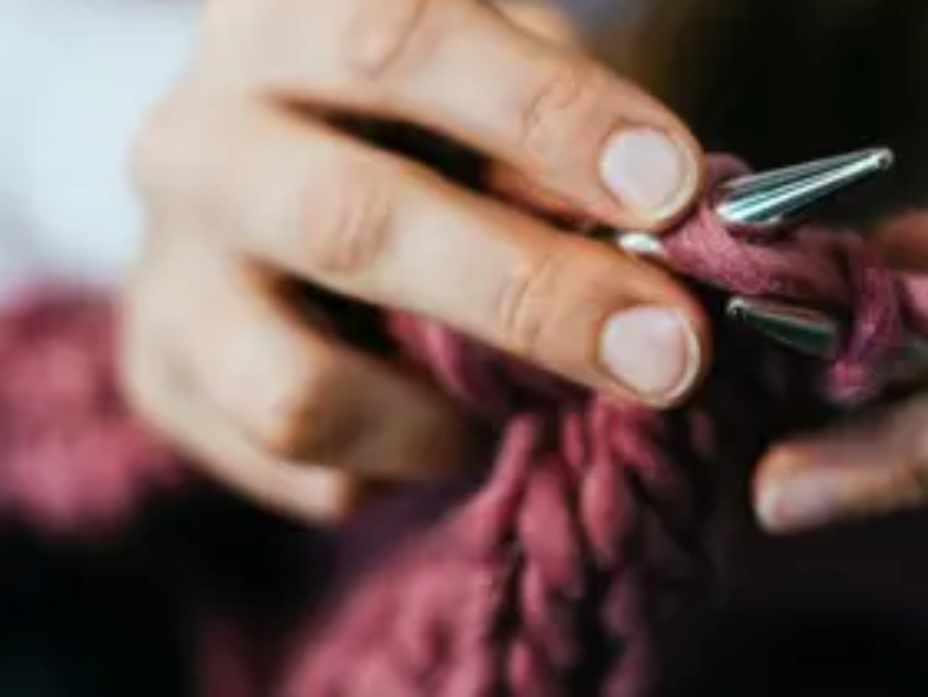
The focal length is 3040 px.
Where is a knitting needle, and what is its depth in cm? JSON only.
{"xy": [777, 196], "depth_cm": 38.3}
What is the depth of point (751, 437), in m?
0.426
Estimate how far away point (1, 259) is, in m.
0.565
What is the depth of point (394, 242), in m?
0.419
